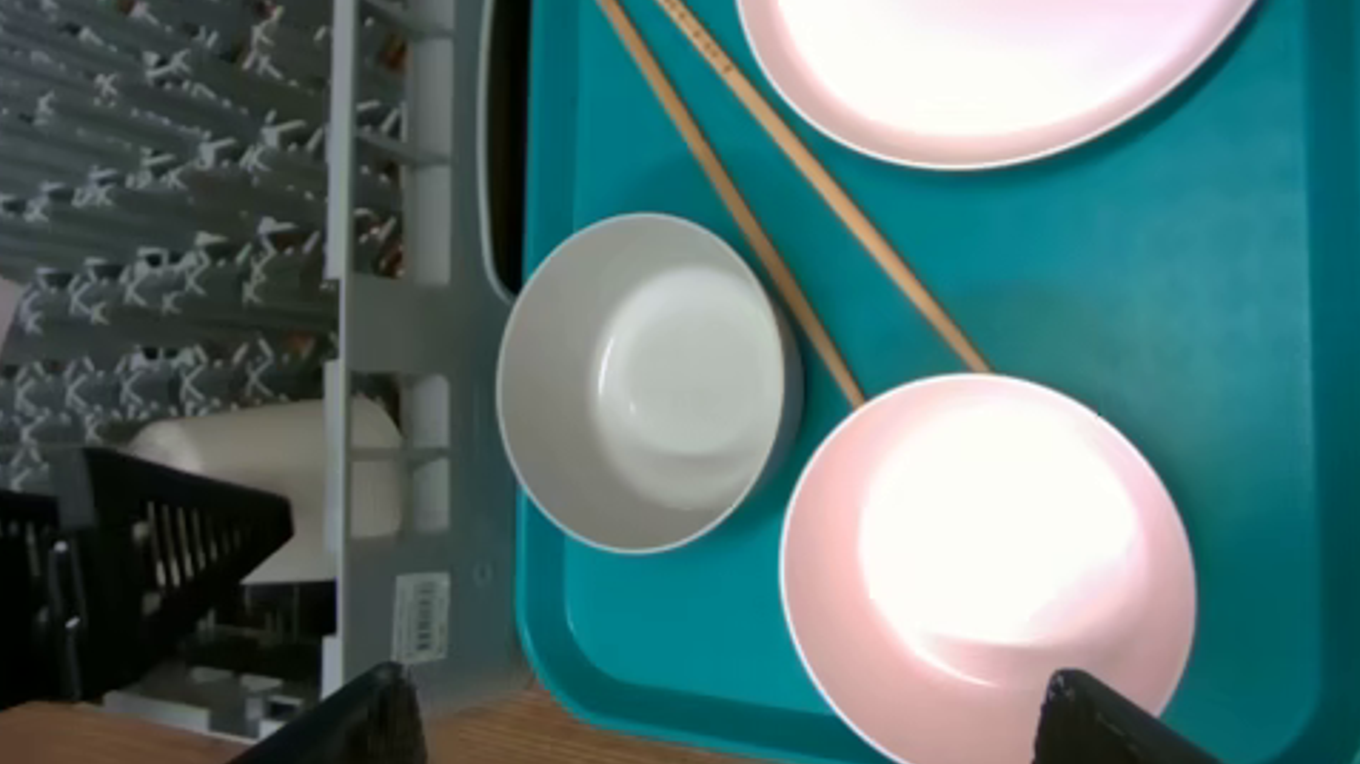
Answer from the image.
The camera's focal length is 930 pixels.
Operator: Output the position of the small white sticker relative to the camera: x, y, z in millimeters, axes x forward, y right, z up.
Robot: (341, -112, -87)
